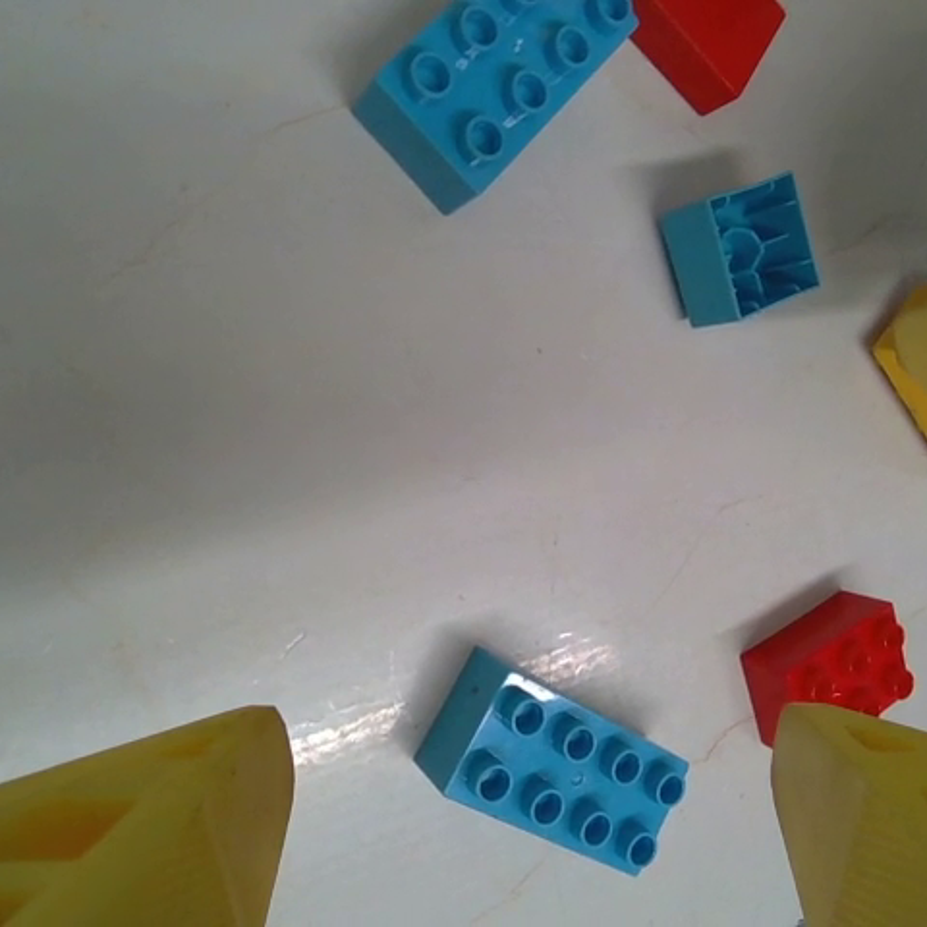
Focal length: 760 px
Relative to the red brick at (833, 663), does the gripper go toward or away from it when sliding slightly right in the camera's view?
toward
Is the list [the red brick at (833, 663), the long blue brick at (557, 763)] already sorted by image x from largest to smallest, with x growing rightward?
yes
